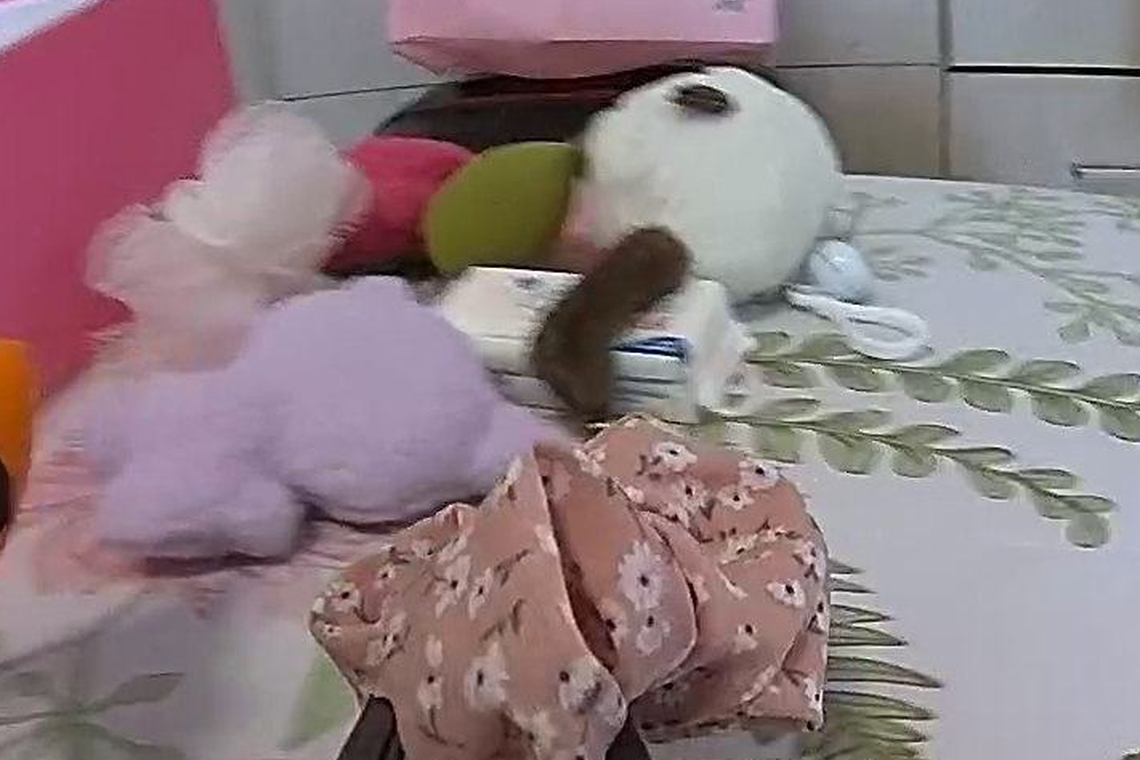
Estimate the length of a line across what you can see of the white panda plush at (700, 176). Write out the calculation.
Real size ≈ 7.9 cm
Opposite edges: (582, 152), (839, 205)
Size in the image = √((839 - 582)² + (205 - 152)²) = 262 px
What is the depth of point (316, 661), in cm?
25.3
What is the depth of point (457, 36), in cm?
92.1
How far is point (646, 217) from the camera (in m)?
0.33
